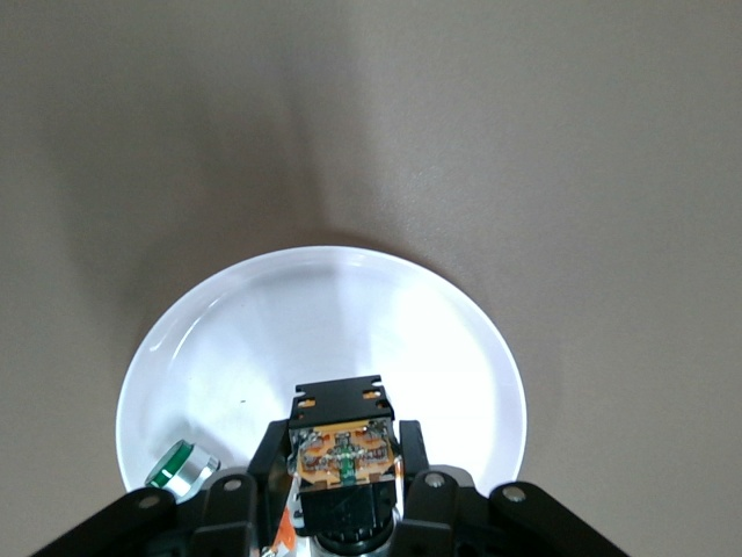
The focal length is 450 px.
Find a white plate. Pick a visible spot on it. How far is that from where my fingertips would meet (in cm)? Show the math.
Where the fingertips would meet: pixel (344, 443), depth ≈ 16.4 cm
White plate: pixel (286, 318), depth ≈ 20.1 cm
Ahead = object depth - fingertip depth = 20.1 - 16.4 = 3.7 cm
Right of the fingertips ≈ -2.8 cm
Down from the fingertips ≈ -4.3 cm
Distance = sqrt(ahead^2 + right^2 + down^2) = sqrt(3.7^2 + (-2.8)^2 + (-4.3)^2) = 6.3 cm
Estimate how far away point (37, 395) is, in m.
0.21
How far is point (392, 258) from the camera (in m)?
0.19
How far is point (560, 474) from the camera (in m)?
0.24
